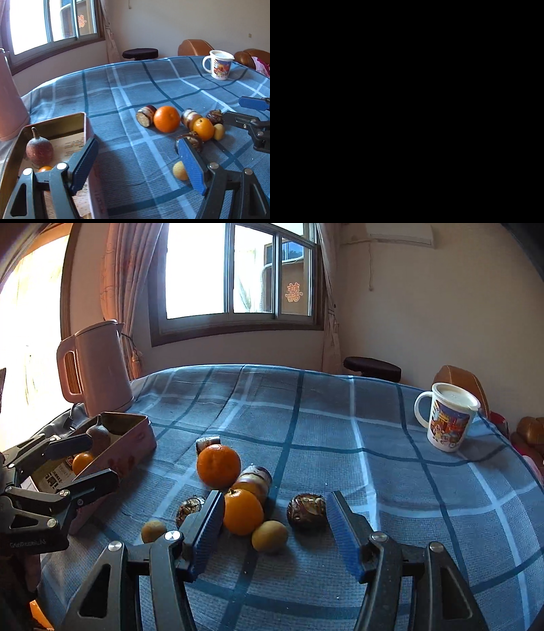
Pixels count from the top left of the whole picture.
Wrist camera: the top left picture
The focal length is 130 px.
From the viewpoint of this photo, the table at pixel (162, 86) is 38.0 cm away.
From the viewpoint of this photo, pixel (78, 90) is 36.2 cm away.
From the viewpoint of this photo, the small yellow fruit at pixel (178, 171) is 14.2 cm away.
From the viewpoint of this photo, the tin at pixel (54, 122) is 21.1 cm away.
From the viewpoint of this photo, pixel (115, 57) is 231.1 cm away.
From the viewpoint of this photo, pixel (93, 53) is 183.9 cm away.
